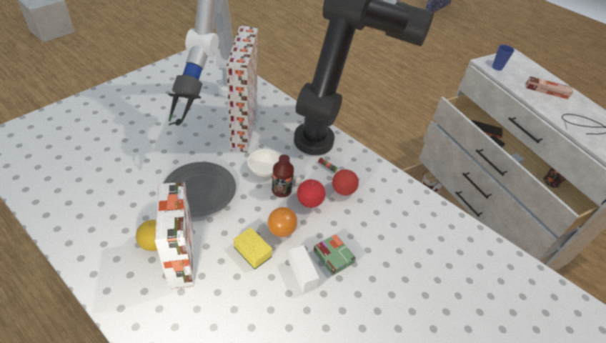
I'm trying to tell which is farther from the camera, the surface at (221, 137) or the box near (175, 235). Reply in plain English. the surface at (221, 137)
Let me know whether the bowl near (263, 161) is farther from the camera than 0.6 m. Yep
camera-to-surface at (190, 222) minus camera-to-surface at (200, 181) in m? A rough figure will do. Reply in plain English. Around -0.18 m, I think.
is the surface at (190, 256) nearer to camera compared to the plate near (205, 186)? Yep
